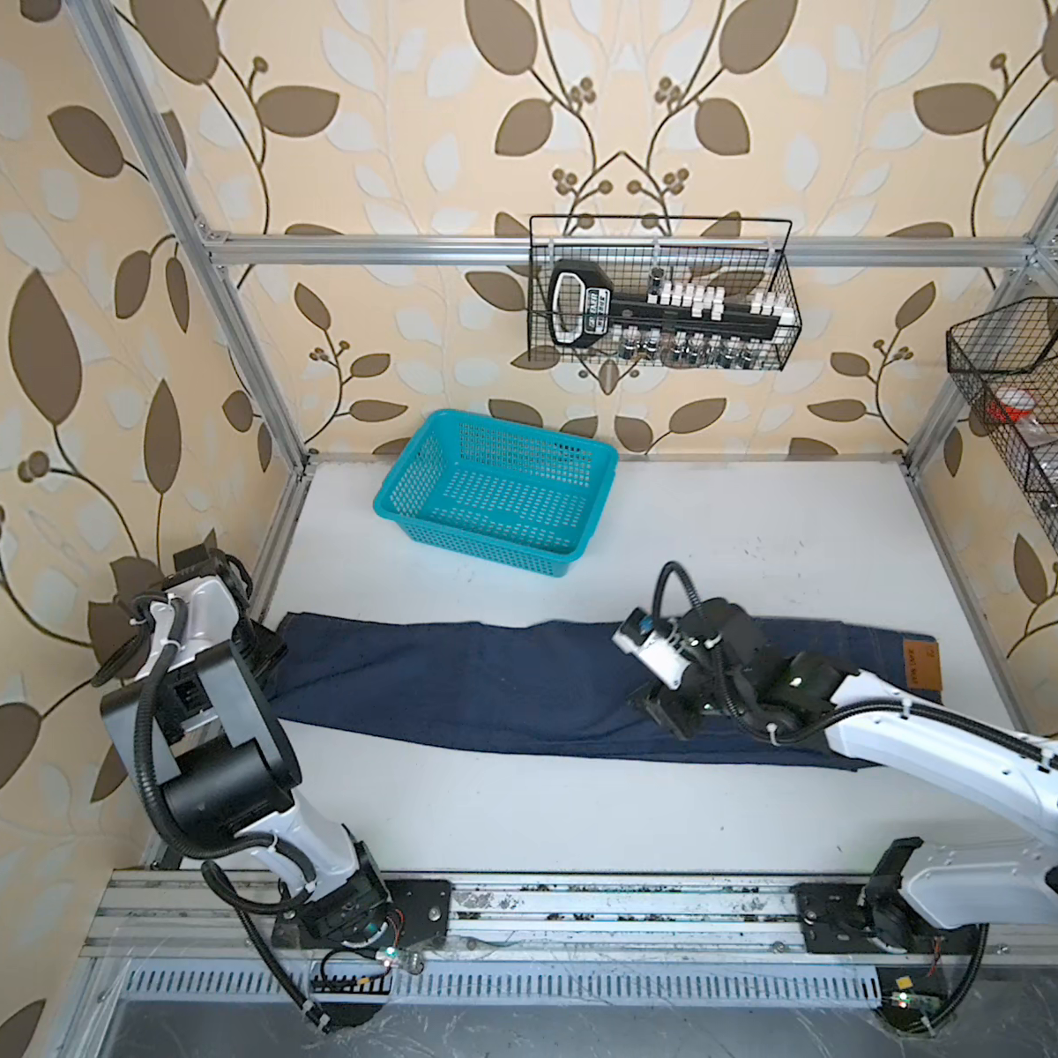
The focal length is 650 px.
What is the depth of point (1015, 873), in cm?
52.2
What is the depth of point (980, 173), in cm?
86.8
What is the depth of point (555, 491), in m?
1.183
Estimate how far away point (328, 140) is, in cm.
84.2
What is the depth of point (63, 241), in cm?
69.5
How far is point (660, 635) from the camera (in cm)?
70.5
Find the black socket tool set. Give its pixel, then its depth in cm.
(662, 324), 86.0 cm
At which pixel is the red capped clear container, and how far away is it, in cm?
(1014, 405), 82.4 cm
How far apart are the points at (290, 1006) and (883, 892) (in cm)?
63.8
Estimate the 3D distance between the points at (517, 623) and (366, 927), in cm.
43.1
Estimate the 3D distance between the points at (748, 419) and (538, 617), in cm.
54.2
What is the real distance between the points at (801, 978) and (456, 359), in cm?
97.9
